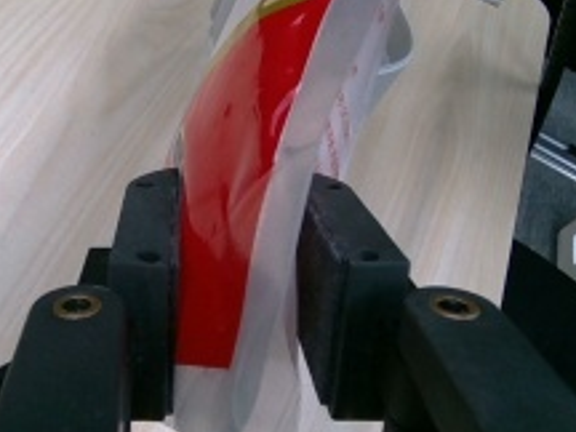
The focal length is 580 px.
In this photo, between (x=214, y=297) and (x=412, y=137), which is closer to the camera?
(x=214, y=297)

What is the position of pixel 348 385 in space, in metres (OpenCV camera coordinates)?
(0.009, 0.026, 0.090)

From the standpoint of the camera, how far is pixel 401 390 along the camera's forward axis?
8.3 cm

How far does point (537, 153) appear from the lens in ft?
4.536

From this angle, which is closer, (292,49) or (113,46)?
(292,49)

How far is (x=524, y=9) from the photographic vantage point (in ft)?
1.601

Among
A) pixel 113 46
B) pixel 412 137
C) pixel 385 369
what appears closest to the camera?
pixel 385 369

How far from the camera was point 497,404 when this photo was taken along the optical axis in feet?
0.208

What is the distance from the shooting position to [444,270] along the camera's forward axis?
13.34 inches

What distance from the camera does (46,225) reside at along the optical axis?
26.5cm

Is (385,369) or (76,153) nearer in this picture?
(385,369)

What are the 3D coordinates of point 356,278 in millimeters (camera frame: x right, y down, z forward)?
(9, 9, 86)

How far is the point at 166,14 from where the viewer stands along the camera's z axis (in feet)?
1.166

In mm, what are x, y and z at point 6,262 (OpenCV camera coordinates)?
(-129, 21, 250)

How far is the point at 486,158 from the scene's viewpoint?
15.50 inches

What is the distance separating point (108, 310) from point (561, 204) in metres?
1.396

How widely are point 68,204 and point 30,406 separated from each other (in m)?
0.234

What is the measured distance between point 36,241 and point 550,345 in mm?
348

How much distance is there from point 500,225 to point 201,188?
0.301 m

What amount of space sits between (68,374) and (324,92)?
0.059 metres

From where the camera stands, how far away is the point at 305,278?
0.099m

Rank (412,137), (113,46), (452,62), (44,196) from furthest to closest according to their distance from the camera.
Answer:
(452,62)
(412,137)
(113,46)
(44,196)

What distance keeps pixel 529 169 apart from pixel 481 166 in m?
1.050
